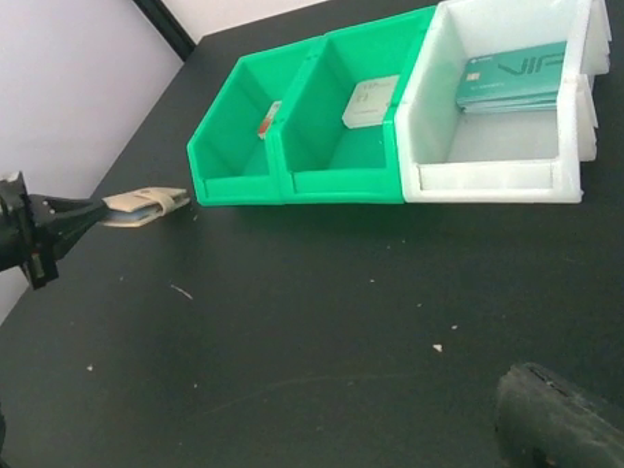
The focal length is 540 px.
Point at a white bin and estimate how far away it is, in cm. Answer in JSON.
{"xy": [509, 144], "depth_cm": 42.8}
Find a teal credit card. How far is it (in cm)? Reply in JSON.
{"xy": [513, 81], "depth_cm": 44.6}
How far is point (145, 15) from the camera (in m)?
0.97
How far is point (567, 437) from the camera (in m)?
0.07
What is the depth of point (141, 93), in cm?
97.2
